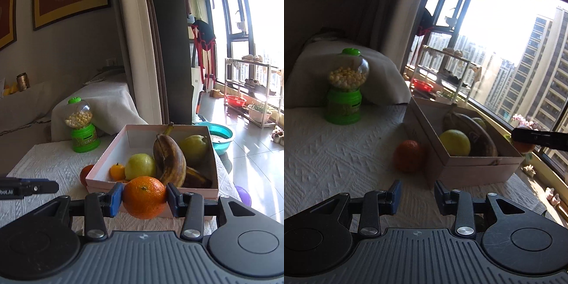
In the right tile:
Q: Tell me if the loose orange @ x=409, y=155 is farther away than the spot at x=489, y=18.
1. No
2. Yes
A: 1.
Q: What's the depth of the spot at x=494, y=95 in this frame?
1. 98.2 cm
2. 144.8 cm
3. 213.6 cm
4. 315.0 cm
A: 3.
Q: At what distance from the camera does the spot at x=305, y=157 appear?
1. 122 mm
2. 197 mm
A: 2.
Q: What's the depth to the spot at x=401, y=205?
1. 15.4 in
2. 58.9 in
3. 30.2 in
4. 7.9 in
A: 4.
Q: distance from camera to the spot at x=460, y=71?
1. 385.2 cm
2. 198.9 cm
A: 2.
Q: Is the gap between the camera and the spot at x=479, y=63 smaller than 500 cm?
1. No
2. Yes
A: 2.
